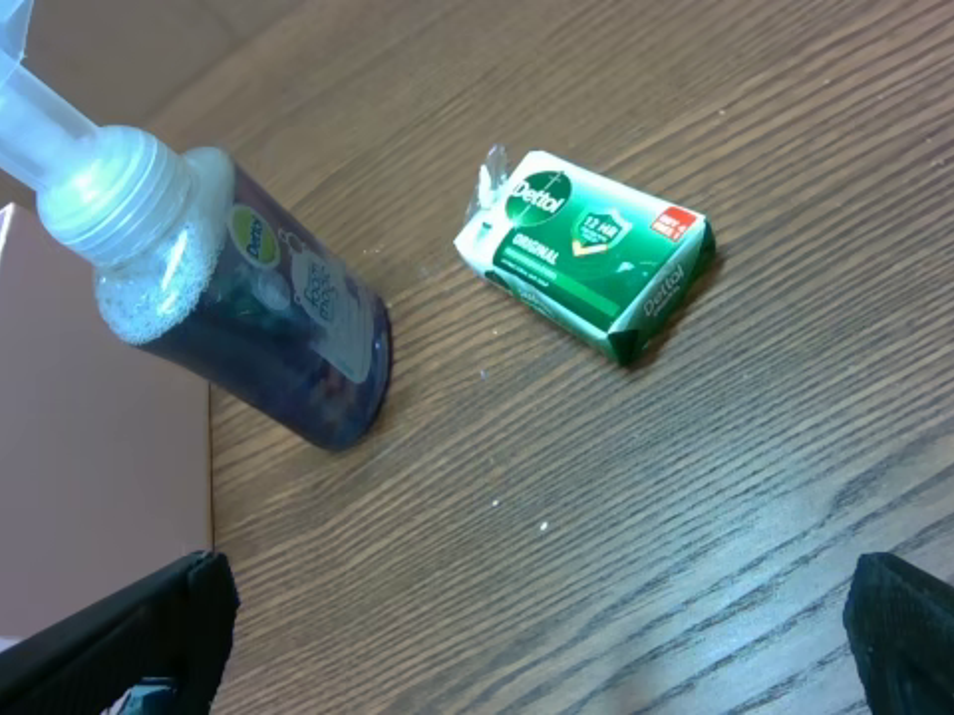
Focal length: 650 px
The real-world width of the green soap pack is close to 0.055 m.
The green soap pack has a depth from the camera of 0.221 m.
